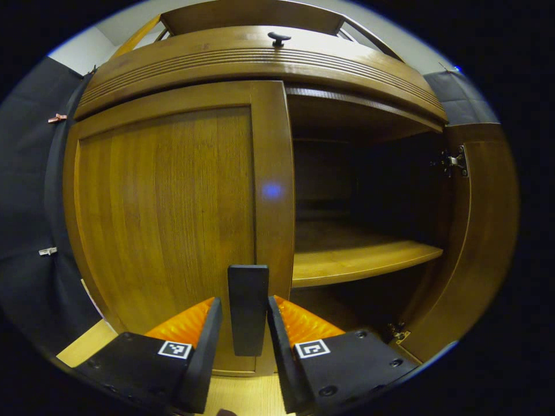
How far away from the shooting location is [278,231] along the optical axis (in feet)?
0.539

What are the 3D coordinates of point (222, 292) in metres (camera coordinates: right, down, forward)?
(-0.054, 0.101, 0.168)

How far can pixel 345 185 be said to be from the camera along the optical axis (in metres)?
0.558

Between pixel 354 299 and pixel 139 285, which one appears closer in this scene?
pixel 139 285

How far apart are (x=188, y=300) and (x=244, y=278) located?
99 mm

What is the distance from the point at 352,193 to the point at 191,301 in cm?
54.6

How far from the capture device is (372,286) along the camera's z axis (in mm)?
406

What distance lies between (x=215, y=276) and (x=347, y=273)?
0.473ft

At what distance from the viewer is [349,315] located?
42.2 cm

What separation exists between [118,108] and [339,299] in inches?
28.34

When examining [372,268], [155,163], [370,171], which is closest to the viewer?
[155,163]

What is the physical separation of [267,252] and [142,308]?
7.44 inches

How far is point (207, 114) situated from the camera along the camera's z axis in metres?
0.141

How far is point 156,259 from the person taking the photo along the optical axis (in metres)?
0.153

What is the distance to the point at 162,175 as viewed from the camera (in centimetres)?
14.3

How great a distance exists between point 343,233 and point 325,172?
0.836 feet

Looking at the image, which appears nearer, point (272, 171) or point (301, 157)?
point (272, 171)

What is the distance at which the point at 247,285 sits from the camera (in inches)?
5.01

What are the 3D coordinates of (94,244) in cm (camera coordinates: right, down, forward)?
(-21.4, 5.0, 13.5)

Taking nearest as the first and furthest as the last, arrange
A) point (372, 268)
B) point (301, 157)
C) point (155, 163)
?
point (155, 163) < point (372, 268) < point (301, 157)

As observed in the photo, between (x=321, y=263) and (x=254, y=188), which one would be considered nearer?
(x=254, y=188)

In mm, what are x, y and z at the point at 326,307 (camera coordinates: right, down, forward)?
(164, 338, 476)

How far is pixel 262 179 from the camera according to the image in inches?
6.13
